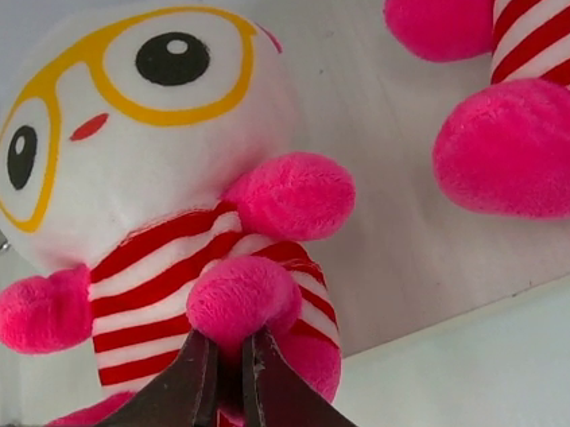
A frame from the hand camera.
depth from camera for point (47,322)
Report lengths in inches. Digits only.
6.2

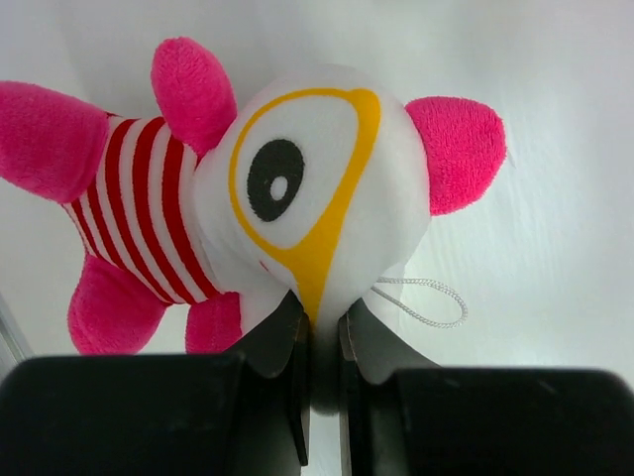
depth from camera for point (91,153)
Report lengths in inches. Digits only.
5.5

